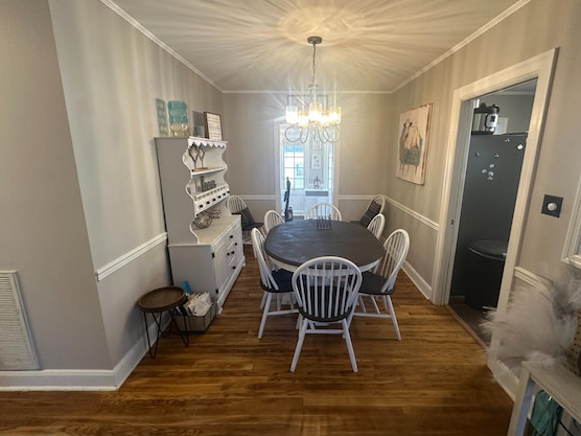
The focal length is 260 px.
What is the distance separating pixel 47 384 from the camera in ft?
6.25

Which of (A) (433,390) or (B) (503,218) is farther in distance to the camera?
(B) (503,218)

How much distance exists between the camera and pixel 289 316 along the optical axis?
2.65m

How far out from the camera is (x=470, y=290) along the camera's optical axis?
2.62 metres

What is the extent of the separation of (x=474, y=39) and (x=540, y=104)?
3.21 ft

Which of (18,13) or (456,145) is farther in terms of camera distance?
(456,145)

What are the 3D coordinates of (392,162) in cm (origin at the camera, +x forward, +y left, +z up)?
(419, -168, 91)

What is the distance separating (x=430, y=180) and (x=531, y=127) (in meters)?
1.34

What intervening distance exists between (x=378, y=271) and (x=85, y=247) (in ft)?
9.62

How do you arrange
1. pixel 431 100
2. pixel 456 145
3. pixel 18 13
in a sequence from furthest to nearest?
pixel 431 100 → pixel 456 145 → pixel 18 13

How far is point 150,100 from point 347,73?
7.53 feet

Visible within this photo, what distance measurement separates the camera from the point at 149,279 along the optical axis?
2260mm

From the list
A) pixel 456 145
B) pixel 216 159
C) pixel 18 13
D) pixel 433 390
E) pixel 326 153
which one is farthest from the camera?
pixel 326 153

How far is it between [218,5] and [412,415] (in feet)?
9.37

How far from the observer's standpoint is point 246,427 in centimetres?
160

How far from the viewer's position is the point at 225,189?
3407 mm

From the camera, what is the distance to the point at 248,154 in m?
4.63

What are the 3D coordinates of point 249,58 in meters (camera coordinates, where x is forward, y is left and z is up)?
(2.73, 0.42, 1.66)

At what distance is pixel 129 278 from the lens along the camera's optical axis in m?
2.00

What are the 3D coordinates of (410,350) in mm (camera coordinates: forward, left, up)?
(2120, -984, -1077)

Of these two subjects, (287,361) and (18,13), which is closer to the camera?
(18,13)

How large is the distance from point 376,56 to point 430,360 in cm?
283

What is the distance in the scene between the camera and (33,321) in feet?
5.90
